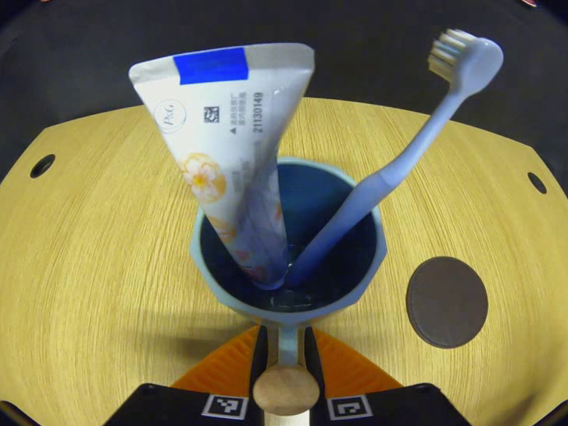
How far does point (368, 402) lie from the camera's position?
5.8 centimetres

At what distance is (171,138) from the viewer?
0.063 meters

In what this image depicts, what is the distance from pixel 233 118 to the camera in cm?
5.9

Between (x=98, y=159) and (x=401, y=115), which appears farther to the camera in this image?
(x=401, y=115)

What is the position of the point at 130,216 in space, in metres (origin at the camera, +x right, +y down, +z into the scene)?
(-0.168, 0.003, 0.238)

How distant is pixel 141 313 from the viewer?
0.179 metres

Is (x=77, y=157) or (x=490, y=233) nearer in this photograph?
(x=490, y=233)

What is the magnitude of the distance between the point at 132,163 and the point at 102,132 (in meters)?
0.148

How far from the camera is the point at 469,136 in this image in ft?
1.194

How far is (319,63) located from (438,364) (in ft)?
1.392

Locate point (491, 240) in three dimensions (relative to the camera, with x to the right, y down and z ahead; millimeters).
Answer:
(266, 35, 235)

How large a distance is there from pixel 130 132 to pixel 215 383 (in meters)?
0.403

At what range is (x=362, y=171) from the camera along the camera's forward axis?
0.958 feet

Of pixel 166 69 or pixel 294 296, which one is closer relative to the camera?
pixel 166 69

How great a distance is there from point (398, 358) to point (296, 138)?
0.309m

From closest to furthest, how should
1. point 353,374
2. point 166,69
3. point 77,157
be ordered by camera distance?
point 166,69
point 353,374
point 77,157

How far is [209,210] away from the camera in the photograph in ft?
0.265

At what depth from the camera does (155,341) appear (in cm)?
16.6

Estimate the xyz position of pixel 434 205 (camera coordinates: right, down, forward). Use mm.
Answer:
(180, -12, 261)

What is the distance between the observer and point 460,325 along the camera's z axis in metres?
0.175

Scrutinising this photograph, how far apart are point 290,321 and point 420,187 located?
265mm

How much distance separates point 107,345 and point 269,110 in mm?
249

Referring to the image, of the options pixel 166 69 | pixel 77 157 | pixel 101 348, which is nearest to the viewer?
pixel 166 69
